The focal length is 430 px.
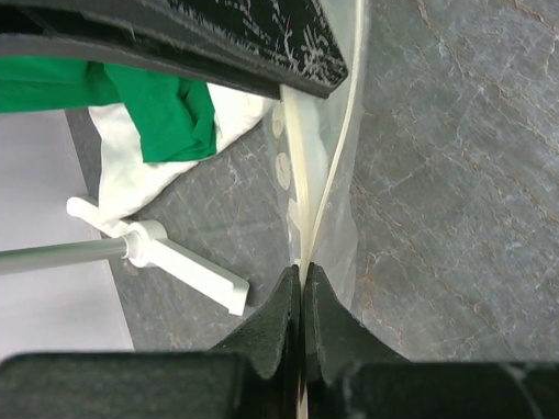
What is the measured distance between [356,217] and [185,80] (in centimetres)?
22.4

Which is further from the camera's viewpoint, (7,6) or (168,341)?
(168,341)

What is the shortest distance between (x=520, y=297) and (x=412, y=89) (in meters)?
0.169

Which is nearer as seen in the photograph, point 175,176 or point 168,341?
point 175,176

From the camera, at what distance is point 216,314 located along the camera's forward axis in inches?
19.30

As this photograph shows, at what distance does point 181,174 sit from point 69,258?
0.149m

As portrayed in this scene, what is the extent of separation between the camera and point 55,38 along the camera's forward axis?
0.102 metres

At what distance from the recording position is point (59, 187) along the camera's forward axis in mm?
661

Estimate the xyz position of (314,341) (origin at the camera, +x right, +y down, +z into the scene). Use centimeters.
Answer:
(0.7, 2.6, 8.4)

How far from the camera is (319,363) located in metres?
0.070

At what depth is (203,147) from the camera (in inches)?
17.96

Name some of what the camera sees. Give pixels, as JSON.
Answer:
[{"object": "pale zipper", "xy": [301, 167]}]

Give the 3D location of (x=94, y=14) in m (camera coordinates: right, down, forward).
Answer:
(-0.038, -0.040, 0.092)

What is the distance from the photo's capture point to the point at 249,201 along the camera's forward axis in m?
0.444

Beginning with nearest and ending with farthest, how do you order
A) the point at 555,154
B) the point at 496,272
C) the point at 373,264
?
the point at 555,154
the point at 496,272
the point at 373,264

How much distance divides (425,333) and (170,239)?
33.0 cm

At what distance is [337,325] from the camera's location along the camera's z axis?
0.299 ft

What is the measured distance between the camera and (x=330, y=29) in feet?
0.430
